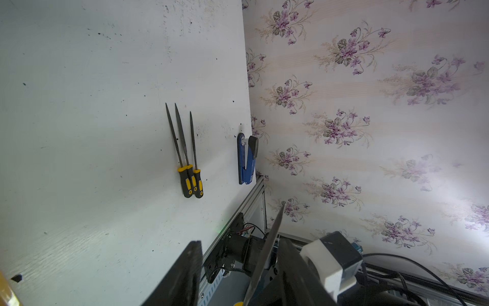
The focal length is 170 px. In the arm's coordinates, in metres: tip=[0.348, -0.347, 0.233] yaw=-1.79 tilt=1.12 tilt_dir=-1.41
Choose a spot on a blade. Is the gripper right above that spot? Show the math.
Blade: at (165, 103)
Going straight down, the gripper lands at: (69, 186)
Error right in the image ≈ 0.135 m
Error up in the image ≈ 0.102 m
Image right, in the arm's axes = (cos(yaw), sin(yaw)) = (cos(-1.79), sin(-1.79)) = (-0.217, -0.976)
Image up, in the arm's axes = (-sin(yaw), cos(yaw)) = (0.976, -0.217)
Move = error right * image right + error up * image up = 0.135 * (-0.217, -0.976) + 0.102 * (0.976, -0.217) = (0.070, -0.154) m
Target = tip + move = (0.348, -0.347) + (0.070, -0.154) = (0.418, -0.501) m
Length of the move = sqrt(0.070^2 + (-0.154)^2) = 0.169 m
Lined up (within 0.02 m)? 0.169 >= 0.02, so no
